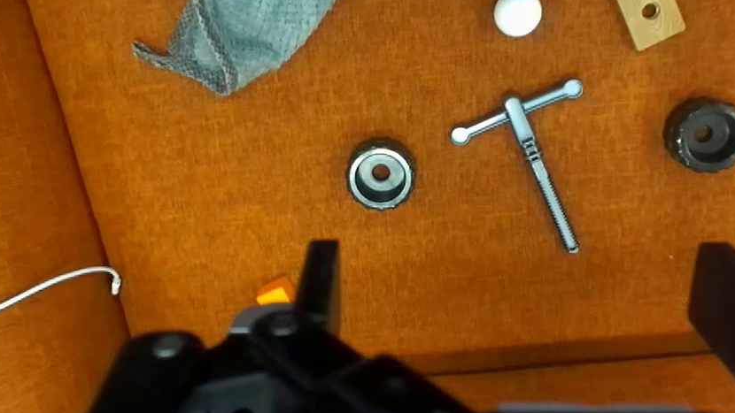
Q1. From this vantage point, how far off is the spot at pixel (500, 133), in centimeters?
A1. About 54.7 centimeters from the camera.

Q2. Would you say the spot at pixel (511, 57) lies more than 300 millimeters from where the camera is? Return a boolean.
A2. True

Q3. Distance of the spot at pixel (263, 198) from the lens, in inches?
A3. About 22.9 inches from the camera.

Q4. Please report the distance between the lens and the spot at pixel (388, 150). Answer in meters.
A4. Around 0.537 meters.

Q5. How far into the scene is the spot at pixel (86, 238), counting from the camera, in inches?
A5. 24.5 inches, roughly.

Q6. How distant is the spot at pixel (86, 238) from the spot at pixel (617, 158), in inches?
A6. Close to 19.2 inches.

